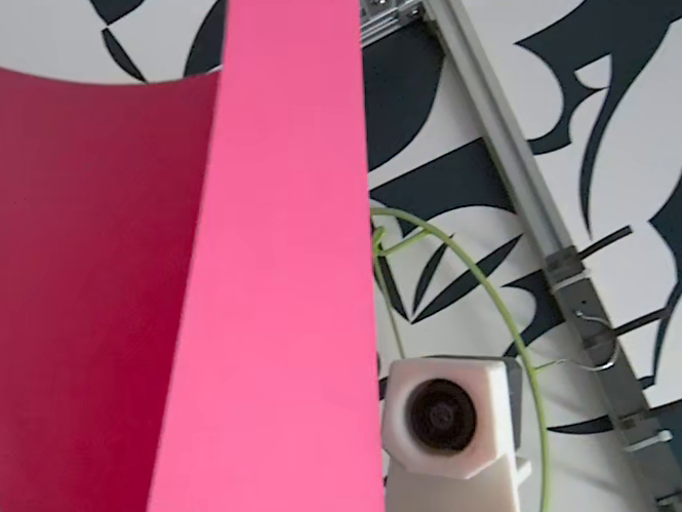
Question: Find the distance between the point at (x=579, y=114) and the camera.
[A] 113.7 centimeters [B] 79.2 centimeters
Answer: B

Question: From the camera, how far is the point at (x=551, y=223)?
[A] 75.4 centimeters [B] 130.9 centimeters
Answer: A

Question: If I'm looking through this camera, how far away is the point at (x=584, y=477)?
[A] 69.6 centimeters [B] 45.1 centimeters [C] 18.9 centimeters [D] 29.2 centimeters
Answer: A

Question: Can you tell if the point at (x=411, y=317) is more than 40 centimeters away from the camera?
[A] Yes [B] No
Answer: A

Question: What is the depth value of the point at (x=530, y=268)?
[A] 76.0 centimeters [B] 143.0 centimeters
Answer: A

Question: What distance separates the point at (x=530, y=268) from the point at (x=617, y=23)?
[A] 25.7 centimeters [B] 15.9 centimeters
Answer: A

